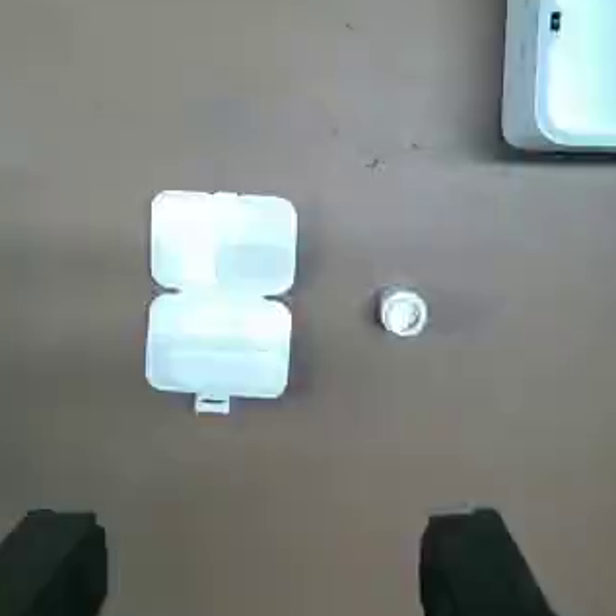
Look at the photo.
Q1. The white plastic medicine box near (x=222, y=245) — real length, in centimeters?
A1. 16.5 centimetres

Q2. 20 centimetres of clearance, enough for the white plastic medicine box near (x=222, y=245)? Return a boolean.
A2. true

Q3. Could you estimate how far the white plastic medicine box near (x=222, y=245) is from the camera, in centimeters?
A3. 57.1 centimetres

